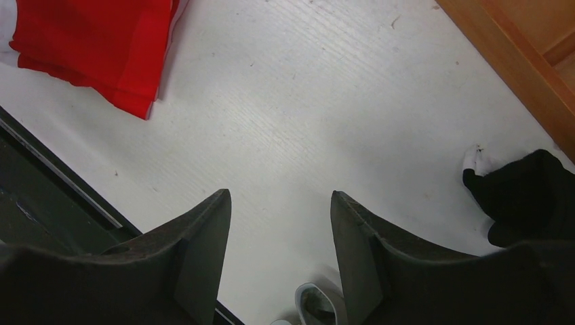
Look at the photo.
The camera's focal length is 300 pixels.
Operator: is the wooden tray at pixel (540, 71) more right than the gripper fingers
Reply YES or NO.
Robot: YES.
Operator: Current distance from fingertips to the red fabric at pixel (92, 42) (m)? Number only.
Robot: 0.259
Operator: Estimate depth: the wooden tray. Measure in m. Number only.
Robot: 0.163
